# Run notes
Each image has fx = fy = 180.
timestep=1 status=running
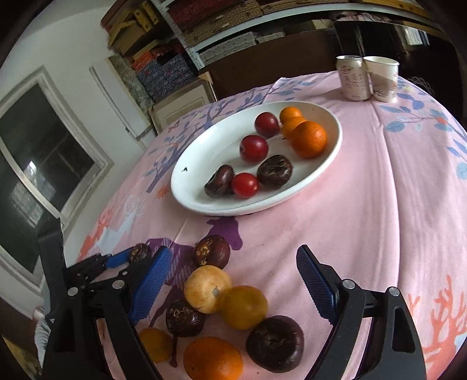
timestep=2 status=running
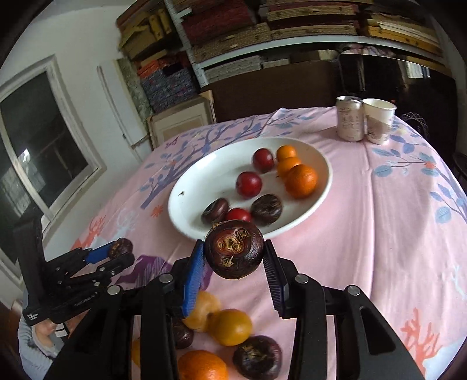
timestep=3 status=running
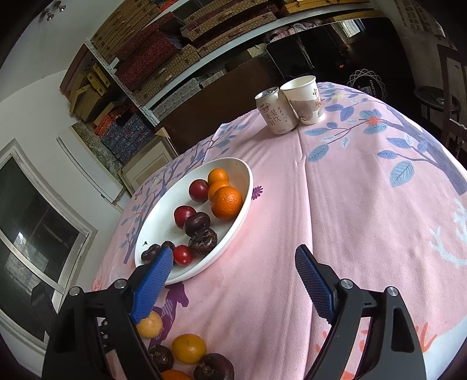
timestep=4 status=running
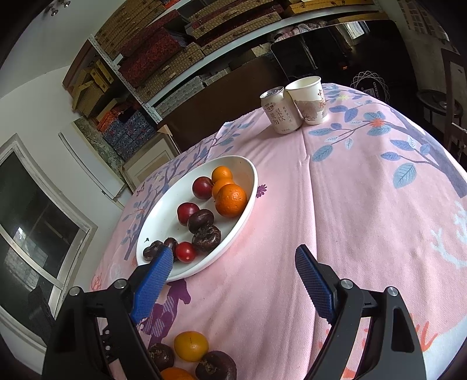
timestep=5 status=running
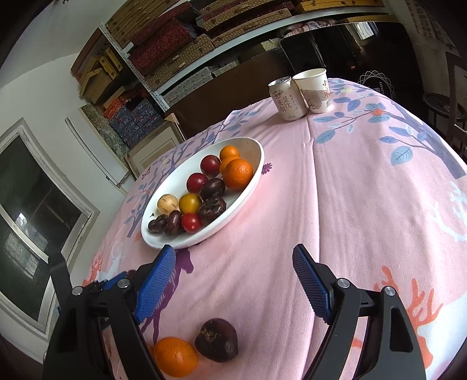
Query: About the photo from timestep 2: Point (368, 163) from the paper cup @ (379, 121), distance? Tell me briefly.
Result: Straight line: 3.9 in.
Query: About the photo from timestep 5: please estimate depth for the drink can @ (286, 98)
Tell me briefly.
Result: Looks like 12.3 in.
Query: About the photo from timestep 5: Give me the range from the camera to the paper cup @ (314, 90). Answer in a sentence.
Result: It's about 10.8 in away.
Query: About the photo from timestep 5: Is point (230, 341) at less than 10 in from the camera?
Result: Yes.
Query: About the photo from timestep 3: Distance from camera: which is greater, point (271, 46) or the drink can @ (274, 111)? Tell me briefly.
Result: Point (271, 46), I'd say.
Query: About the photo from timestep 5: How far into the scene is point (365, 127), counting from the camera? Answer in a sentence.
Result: The depth is 8.0 in.
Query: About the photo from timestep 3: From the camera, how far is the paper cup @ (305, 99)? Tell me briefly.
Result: Roughly 10.5 in.
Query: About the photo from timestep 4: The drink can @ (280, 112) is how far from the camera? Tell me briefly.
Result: About 12.2 in.
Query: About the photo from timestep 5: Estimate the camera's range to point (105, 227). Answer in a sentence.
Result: It's about 45.9 in away.
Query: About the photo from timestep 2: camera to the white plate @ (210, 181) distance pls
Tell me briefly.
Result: 13.3 in or so.
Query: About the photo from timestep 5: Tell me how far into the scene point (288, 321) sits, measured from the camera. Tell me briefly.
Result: Approximately 4.8 in.
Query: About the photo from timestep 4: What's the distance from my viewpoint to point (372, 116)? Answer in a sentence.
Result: It's about 8.3 in away.
